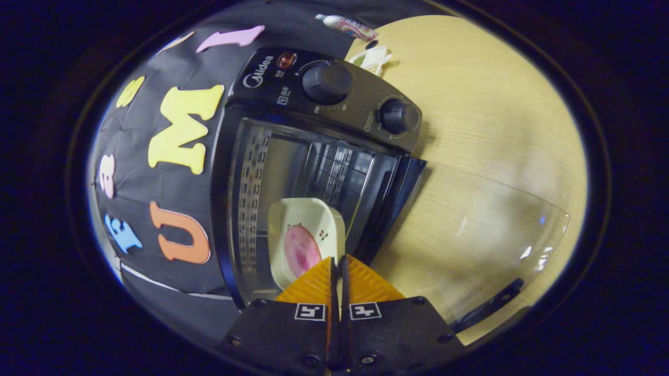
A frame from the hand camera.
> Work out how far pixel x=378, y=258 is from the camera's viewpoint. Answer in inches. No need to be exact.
Its depth is about 9 inches.
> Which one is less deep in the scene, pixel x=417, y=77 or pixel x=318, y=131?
That would be pixel x=318, y=131.
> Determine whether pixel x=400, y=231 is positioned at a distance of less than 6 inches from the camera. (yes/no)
no
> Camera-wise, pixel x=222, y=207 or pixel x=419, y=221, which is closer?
The closer one is pixel x=222, y=207.
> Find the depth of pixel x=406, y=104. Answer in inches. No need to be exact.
Roughly 5 inches.
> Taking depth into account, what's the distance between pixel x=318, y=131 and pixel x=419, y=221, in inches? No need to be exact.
Looks like 6 inches.
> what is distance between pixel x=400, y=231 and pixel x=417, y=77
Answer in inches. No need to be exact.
Around 10 inches.
